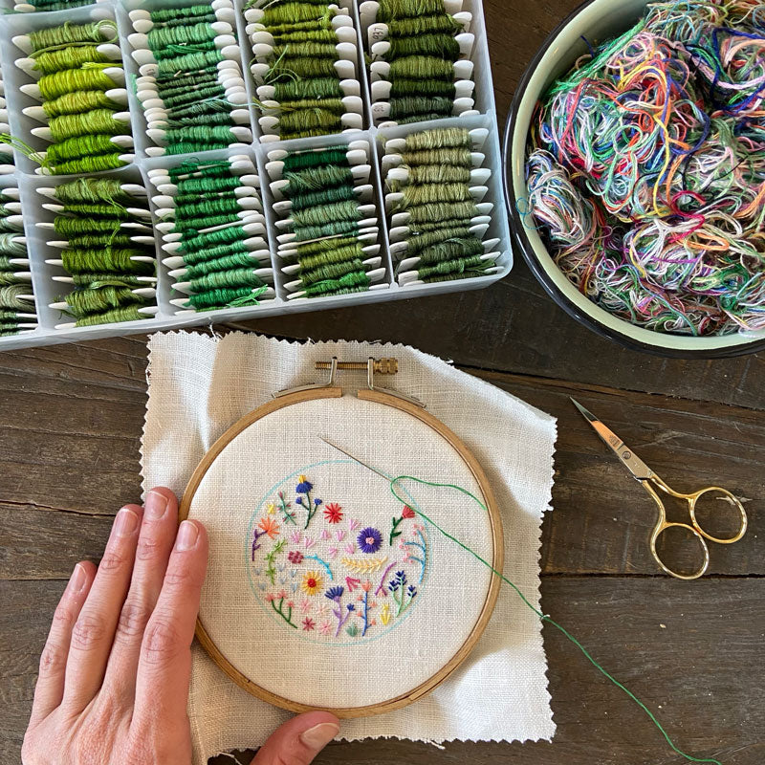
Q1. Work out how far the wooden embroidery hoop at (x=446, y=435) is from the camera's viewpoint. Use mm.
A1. 357 millimeters

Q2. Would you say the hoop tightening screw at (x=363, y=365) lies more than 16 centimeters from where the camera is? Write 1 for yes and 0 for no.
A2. 1

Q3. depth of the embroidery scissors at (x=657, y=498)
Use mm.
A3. 370 millimeters

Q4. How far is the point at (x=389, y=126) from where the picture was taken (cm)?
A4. 34 centimeters

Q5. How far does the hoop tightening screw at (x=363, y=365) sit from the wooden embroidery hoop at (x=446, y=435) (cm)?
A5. 4 centimeters

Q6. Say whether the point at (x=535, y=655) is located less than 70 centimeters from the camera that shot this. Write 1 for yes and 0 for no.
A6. 1

